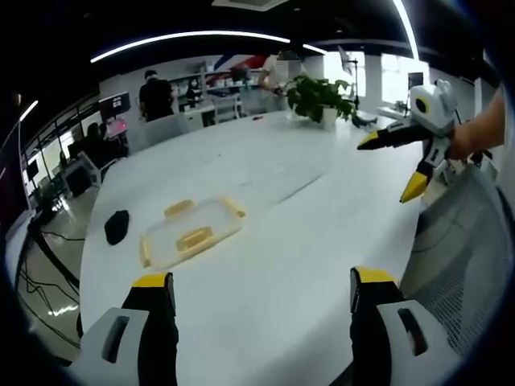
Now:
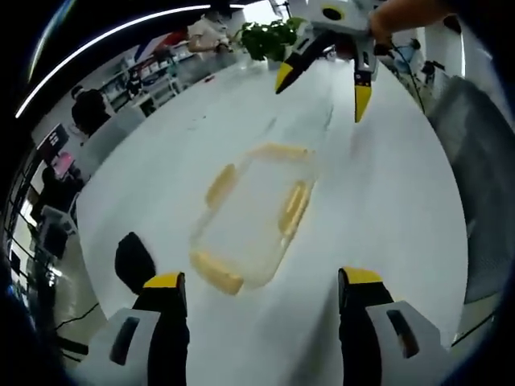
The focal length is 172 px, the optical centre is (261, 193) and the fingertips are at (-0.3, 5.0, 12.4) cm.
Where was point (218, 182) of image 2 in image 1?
[177, 206]
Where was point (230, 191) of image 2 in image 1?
[184, 216]
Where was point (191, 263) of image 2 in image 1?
[139, 243]
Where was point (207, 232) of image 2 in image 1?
[157, 232]
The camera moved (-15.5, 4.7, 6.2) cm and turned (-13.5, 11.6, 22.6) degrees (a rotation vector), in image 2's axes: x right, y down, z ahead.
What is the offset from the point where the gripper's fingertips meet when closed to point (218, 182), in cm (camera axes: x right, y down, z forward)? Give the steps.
In image 1: (177, 206)
Lens distortion: too large to triangulate
Depth ≈ 20.0 cm
Right of the camera ≈ -5.2 cm
Down from the camera ≈ -1.4 cm
From the fingertips = (right, down, depth) - fingertips = (-5.2, -1.4, 20.0) - (-0.3, 5.0, 12.4) = (-4.9, -6.4, 7.6) cm
Would the fingertips close on that exact spot? no
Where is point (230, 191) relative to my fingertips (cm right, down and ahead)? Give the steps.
In image 1: (184, 216)
Lens distortion: too large to triangulate
Depth ≈ 22.9 cm
Right of the camera = (x - centre x) × depth / focal length = (230 - 261) × 22.9 / 172 = -4.1 cm
Down from the camera = (y - centre y) × depth / focal length = (191 - 193) × 22.9 / 172 = -0.3 cm
From the fingertips = (right, down, depth) - fingertips = (-4.1, -0.3, 22.9) - (-0.3, 5.0, 12.4) = (-3.8, -5.3, 10.5) cm
Would the fingertips close on that exact spot? no
